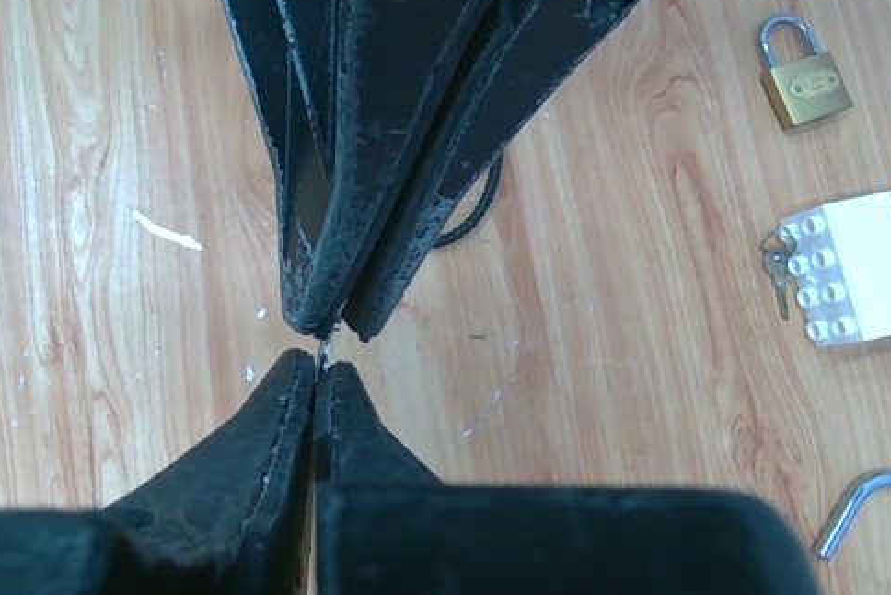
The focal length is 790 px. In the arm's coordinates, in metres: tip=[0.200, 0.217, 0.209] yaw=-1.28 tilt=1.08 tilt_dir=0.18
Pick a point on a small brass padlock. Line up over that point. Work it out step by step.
Small brass padlock: pixel (803, 83)
Going straight down, the gripper lands at: (256, 405)
Offset right in the picture ≈ 0.266 m
Offset up in the picture ≈ 0.155 m
Picture right, in the arm's axes = (cos(yaw), sin(yaw)) = (cos(-1.28), sin(-1.28)) = (0.287, -0.958)
Picture up, in the arm's axes = (-sin(yaw), cos(yaw)) = (0.958, 0.287)
Move = offset right · picture right + offset up · picture up = 0.266 · (0.287, -0.958) + 0.155 · (0.958, 0.287) = (0.225, -0.210) m
New position = tip + move = (0.200, 0.217) + (0.225, -0.210) = (0.425, 0.007) m
Length of the move = √(0.225² + (-0.210)²) = 0.308 m
Already lined up (within 0.02 m)? 0.308 ≥ 0.02, so no
